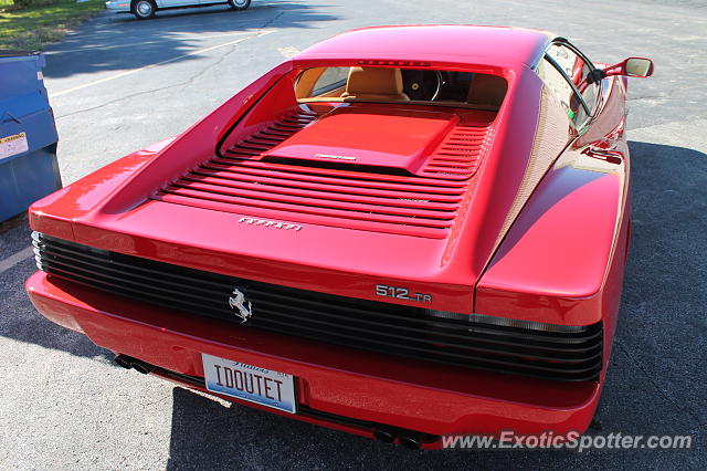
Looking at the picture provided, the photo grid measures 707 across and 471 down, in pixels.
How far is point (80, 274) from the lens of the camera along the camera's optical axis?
2127mm

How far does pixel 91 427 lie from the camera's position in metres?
2.34

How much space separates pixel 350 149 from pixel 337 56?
628mm

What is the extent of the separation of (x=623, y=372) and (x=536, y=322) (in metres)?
1.23

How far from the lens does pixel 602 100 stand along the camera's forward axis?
3293 mm

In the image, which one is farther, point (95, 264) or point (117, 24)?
point (117, 24)

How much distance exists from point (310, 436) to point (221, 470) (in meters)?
0.34

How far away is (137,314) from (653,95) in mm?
6761

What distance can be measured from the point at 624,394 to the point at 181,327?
5.67 feet

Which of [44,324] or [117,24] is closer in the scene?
[44,324]

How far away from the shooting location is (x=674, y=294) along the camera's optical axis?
3033 mm

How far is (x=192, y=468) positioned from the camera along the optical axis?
2.13 metres

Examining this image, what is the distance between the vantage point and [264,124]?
2.81m

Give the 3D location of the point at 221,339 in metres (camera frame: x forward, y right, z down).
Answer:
(1.84, -0.41, 0.32)

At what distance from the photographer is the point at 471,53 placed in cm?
265

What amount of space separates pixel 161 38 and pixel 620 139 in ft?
39.2

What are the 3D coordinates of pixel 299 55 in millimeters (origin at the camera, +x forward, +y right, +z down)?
(2896, -259, -867)

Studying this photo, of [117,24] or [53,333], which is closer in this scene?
[53,333]

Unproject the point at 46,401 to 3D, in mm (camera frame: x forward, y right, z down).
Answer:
(2484, -1270, 689)

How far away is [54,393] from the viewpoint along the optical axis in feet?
8.31

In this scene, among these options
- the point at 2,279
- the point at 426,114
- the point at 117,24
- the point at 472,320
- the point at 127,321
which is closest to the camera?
the point at 472,320

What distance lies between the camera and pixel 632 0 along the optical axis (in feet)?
54.6

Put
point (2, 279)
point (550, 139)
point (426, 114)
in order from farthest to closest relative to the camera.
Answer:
point (2, 279) > point (426, 114) > point (550, 139)
